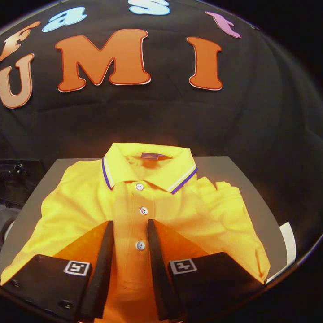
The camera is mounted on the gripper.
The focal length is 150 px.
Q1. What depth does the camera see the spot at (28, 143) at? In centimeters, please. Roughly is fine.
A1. 56 cm

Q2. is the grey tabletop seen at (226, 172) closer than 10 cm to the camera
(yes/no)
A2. no

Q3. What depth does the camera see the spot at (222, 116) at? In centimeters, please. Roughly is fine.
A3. 64 cm

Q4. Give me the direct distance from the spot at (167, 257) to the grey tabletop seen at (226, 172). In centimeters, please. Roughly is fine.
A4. 26 cm

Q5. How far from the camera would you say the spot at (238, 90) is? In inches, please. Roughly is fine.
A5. 22 in

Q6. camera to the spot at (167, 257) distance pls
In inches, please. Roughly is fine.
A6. 3 in

